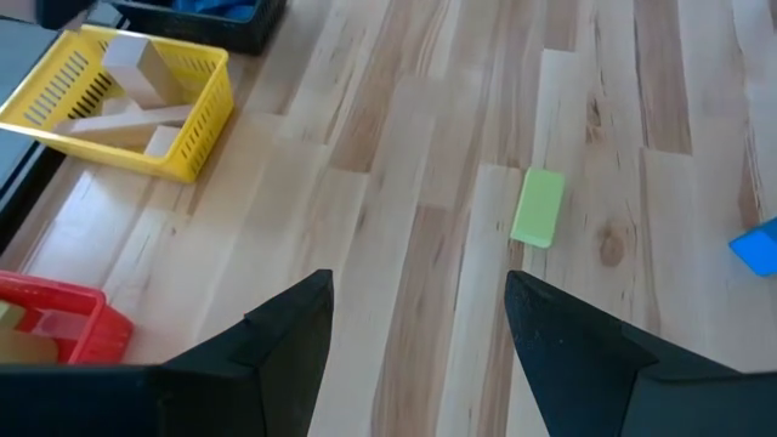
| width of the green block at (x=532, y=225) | 3.0 cm |
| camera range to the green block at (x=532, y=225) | 29.8 cm |
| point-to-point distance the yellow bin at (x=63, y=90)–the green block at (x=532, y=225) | 41.1 cm |
